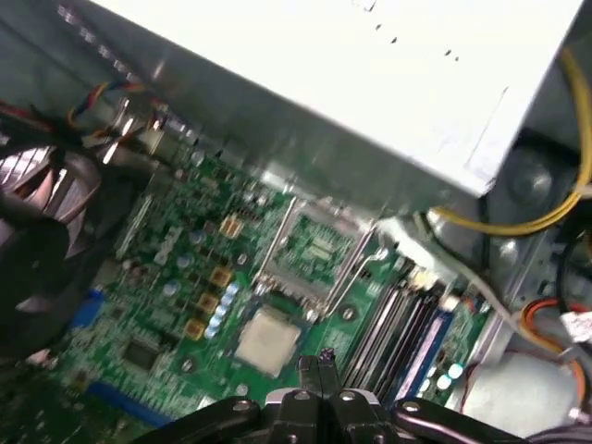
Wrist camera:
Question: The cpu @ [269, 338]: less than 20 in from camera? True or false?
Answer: true

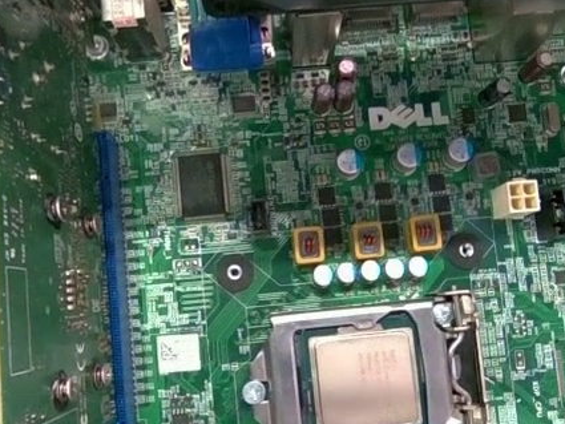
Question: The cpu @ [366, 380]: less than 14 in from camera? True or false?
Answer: true

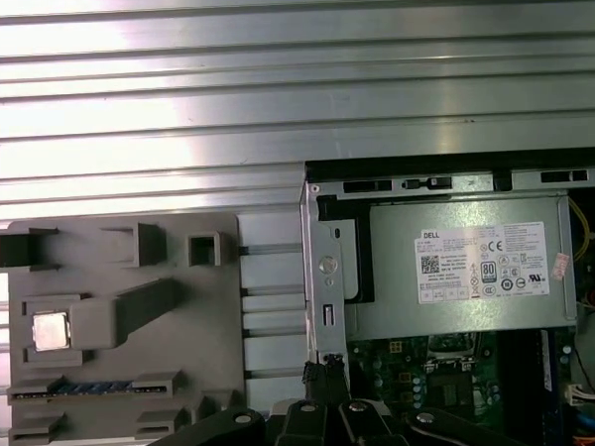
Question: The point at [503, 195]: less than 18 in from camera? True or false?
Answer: true

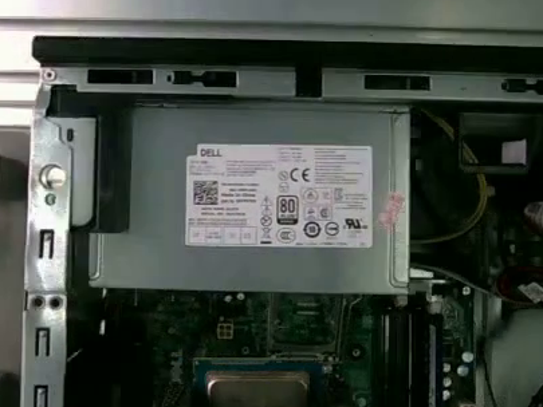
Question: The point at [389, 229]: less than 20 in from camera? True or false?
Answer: true

